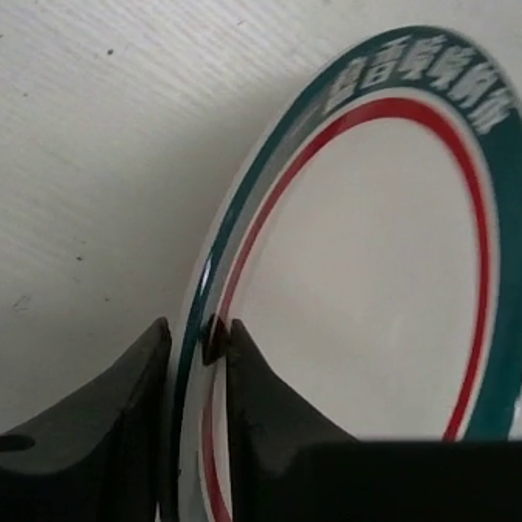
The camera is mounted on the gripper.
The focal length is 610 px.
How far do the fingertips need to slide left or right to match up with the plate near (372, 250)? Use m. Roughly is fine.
Maybe 0.06 m right.

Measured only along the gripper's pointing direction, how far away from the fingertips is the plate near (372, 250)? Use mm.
Something like 67 mm.

